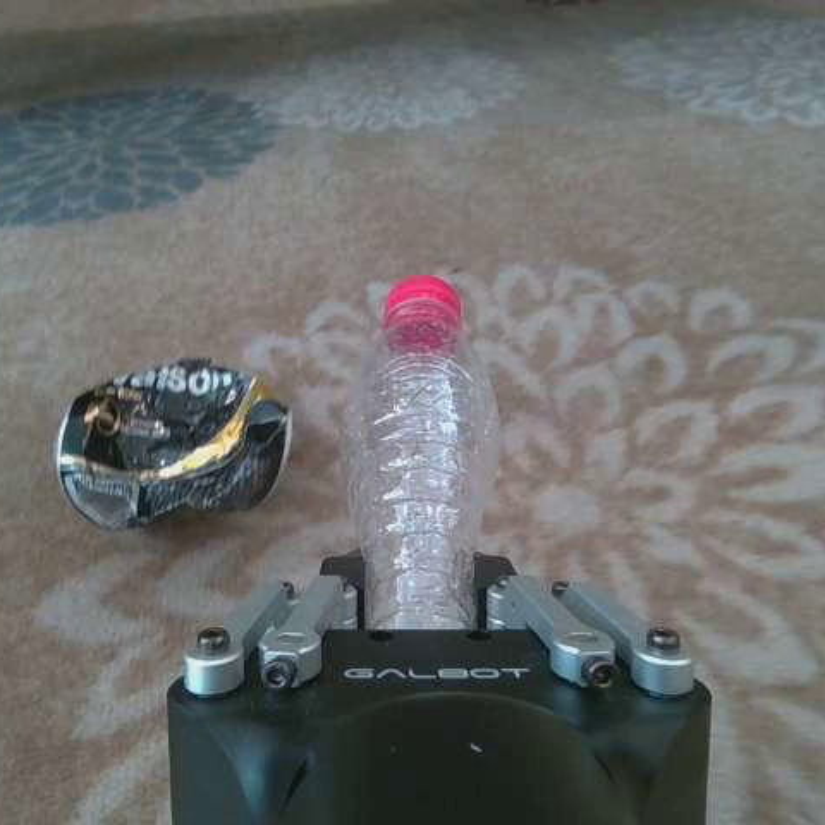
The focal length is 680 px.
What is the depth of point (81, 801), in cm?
22.3
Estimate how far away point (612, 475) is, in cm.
32.0
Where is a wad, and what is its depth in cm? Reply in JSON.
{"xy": [169, 444], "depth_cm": 29.8}
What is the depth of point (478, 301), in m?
0.438
